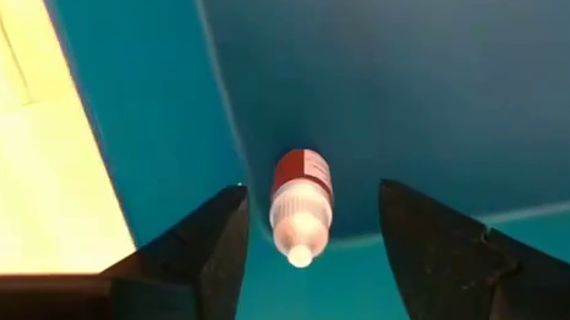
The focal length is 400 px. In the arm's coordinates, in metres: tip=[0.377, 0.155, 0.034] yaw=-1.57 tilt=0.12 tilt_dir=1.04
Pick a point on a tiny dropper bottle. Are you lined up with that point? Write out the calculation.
Tiny dropper bottle: pixel (300, 202)
Spot straight below the gripper: (315, 174)
Gap right in the picture ~ -0.004 m
Gap up in the picture ~ -0.003 m
Picture right, in the arm's axes = (cos(yaw), sin(yaw)) = (cos(-1.57), sin(-1.57)) = (0.001, -1.000)
Picture up, in the arm's axes = (-sin(yaw), cos(yaw)) = (1.000, 0.001)
Move = gap right * picture right + gap up * picture up = -0.004 * (0.001, -1.000) + (-0.003) * (1.000, 0.001) = (-0.003, 0.004) m
Target = tip + move = (0.377, 0.155) + (-0.003, 0.004) = (0.374, 0.159) m
Length of the move = sqrt((-0.003)**2 + 0.004**2) = 0.005 m
Lined up (within 0.02 m)? 0.005 < 0.02, so yes
